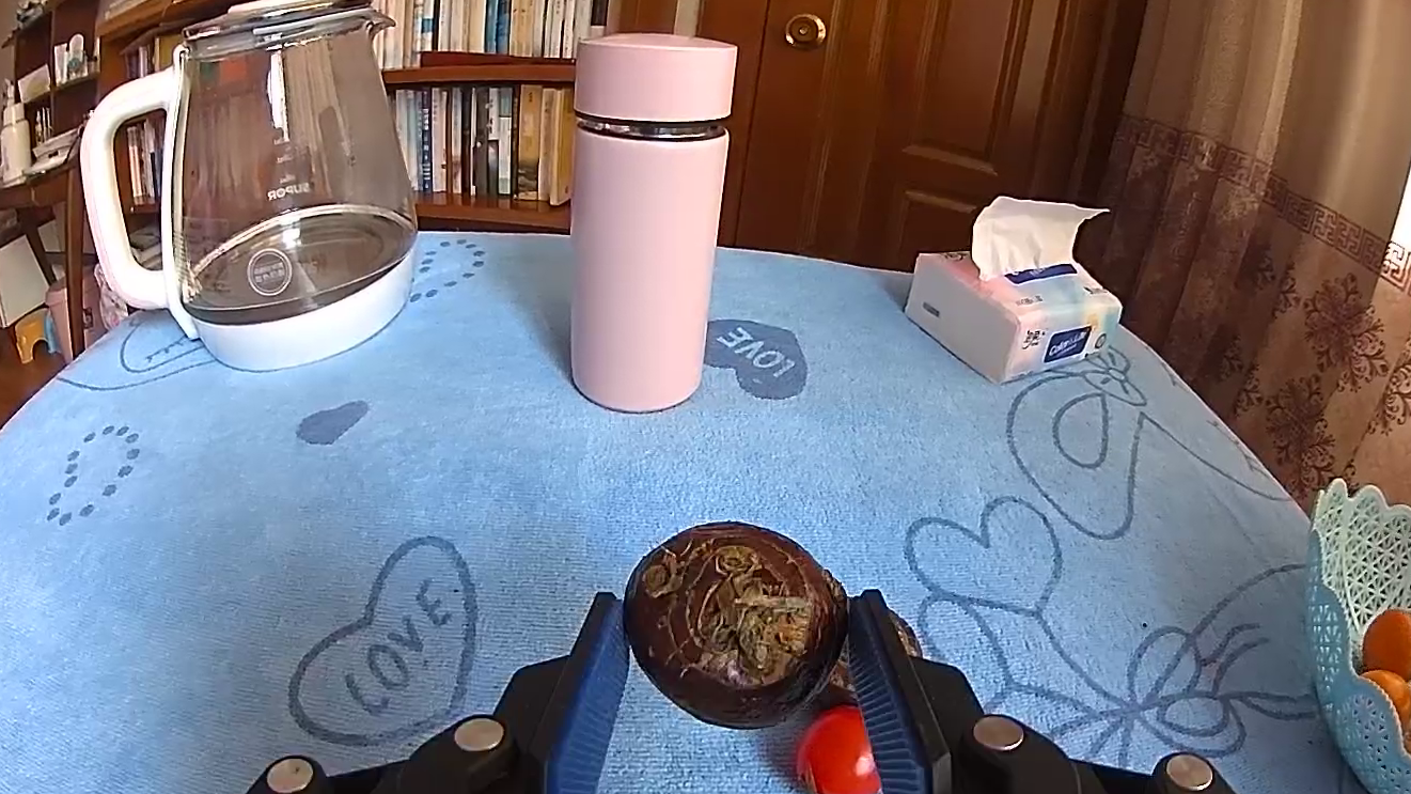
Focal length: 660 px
Prompt: The tissue pack near (1013, 306) and the pink thermos near (652, 221): which one is nearer to the camera?
Response: The pink thermos

Prompt: What's the actual width across the pink thermos near (652, 221) (millimetres)?
Response: 61 mm

